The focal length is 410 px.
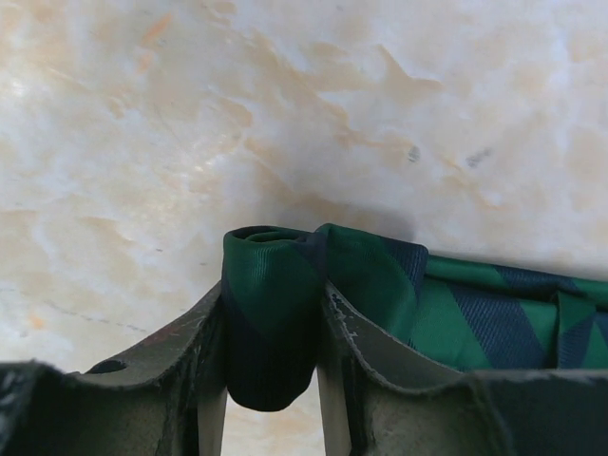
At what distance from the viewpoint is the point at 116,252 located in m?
0.162

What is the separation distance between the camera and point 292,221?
0.537 ft

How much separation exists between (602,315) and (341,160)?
0.399 ft

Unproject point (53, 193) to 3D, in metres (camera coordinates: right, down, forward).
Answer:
(-0.098, -0.014, 0.155)

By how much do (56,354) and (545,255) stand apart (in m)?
0.212

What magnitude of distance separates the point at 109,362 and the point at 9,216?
0.118 m

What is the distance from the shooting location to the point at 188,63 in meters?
0.147

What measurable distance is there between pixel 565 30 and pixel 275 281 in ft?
0.463

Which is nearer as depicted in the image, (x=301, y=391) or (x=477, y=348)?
(x=301, y=391)

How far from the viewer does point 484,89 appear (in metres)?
0.156

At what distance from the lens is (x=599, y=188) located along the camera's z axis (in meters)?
0.169

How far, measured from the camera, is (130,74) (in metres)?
0.147

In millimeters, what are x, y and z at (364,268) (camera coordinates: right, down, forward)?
(23, 16, 161)

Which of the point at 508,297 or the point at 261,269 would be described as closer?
the point at 261,269

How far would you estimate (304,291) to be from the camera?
4.59 inches

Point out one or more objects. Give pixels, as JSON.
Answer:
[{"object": "green checked tie", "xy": [489, 313]}]

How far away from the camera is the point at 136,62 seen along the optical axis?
14.6cm
